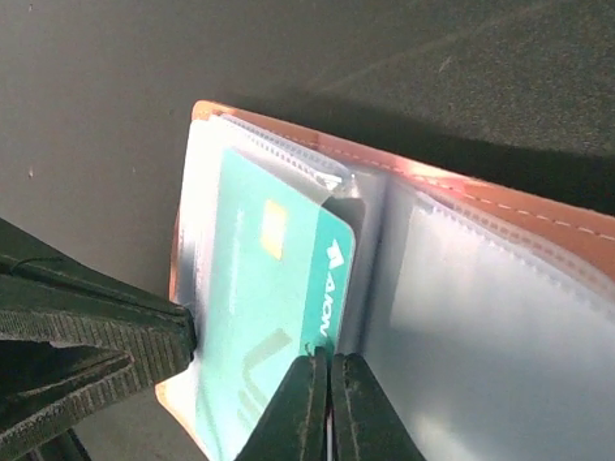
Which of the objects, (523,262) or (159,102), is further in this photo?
(159,102)

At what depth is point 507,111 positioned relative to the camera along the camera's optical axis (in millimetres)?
90

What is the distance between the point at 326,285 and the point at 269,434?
0.040 metres

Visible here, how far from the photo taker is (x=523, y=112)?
3.47 inches

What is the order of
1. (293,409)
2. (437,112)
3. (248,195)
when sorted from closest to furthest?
(293,409)
(437,112)
(248,195)

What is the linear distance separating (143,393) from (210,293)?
0.269ft

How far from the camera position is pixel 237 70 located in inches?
6.04

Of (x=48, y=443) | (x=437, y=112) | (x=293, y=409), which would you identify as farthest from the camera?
(x=48, y=443)

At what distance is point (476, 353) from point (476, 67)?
53 mm

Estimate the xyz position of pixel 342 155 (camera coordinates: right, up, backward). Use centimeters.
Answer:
(0.8, 1.7, -11.6)

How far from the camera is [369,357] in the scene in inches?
4.27

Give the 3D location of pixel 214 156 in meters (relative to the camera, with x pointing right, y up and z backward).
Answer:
(-0.025, 0.020, -0.138)

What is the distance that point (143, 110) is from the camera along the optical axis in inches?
7.97

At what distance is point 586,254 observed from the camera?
7.6 cm

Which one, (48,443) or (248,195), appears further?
(48,443)

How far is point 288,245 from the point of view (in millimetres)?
111

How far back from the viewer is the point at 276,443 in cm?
6.4

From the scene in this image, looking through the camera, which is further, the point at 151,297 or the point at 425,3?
the point at 151,297

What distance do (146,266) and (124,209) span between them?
0.032m

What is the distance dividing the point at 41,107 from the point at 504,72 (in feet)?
0.998

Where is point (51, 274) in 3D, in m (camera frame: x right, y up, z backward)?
(-0.071, -0.012, -0.143)

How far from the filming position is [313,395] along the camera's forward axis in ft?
0.255

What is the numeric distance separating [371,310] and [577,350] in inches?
1.64
